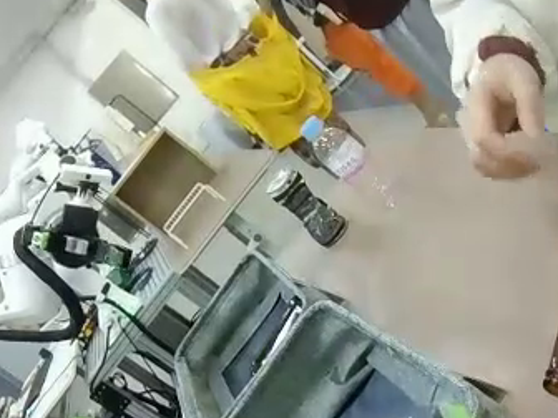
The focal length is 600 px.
Input: Is the surface at (228, 372) at a shallower depth than the surface at (73, 383)?
Output: yes
Input: Is the surface at (137, 188) at a shallower depth than the surface at (48, 402)?
Output: no
Input: Is the surface at (185, 254) at a shallower depth than the surface at (341, 199)?
Output: no
Input: Depth of the surface at (97, 362) from the viewer? (in m)
Output: approximately 2.20 m
